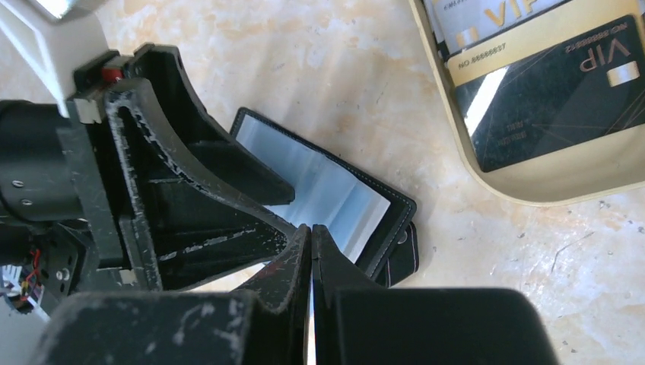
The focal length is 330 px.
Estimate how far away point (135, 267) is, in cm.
14.5
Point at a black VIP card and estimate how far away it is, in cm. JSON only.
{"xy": [563, 98], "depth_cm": 17.3}
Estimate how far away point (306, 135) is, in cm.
24.8
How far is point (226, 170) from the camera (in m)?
0.21
